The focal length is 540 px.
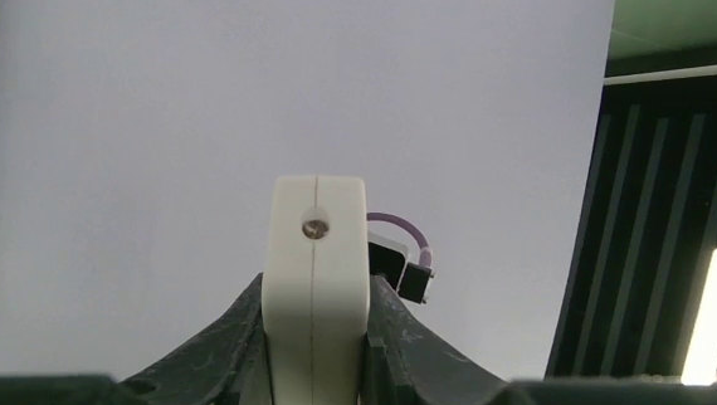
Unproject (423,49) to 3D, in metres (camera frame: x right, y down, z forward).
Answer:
(0.100, -0.239, 0.857)

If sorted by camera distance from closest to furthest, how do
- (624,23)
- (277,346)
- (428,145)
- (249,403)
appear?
(249,403) < (277,346) < (428,145) < (624,23)

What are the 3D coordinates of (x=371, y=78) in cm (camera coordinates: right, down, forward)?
(1.9, -19.0, 83.8)

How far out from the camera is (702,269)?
93.13 inches

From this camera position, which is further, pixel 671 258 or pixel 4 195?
pixel 671 258

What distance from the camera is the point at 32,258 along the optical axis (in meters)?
0.714

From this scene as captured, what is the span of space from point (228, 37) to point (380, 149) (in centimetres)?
28.1

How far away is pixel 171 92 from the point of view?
0.751 metres

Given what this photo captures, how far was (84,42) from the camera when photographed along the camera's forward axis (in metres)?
0.708

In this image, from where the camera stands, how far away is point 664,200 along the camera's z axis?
2.303 meters

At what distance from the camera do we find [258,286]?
12.5cm

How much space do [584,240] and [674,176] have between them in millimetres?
442

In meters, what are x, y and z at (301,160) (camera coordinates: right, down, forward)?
(-0.088, -0.063, 0.821)

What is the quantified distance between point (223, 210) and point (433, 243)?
0.346 meters

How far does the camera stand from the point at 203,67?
2.498 ft

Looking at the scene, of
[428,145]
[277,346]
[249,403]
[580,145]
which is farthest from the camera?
[580,145]

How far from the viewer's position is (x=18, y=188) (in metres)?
0.698

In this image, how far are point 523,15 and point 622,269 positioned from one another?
1750 millimetres

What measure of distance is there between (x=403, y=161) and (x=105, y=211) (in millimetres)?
452

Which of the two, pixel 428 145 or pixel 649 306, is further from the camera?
pixel 649 306

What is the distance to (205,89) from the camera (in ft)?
2.511

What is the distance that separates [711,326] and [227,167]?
2.394 m

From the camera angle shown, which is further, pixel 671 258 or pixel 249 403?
pixel 671 258
